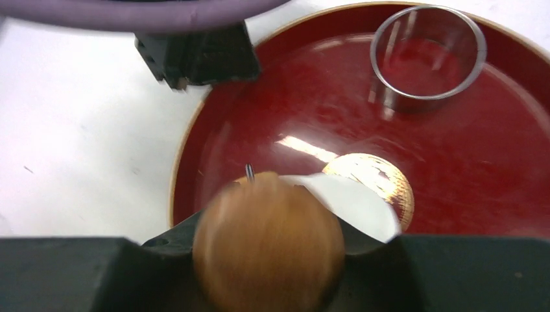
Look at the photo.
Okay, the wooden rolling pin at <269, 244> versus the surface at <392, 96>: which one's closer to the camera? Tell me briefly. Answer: The wooden rolling pin at <269, 244> is closest.
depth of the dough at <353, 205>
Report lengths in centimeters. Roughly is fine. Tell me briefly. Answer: It's about 22 cm away.
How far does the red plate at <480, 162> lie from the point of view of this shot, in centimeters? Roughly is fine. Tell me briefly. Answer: Looks like 20 cm.
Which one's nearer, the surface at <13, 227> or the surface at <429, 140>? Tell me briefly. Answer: The closer one is the surface at <429, 140>.
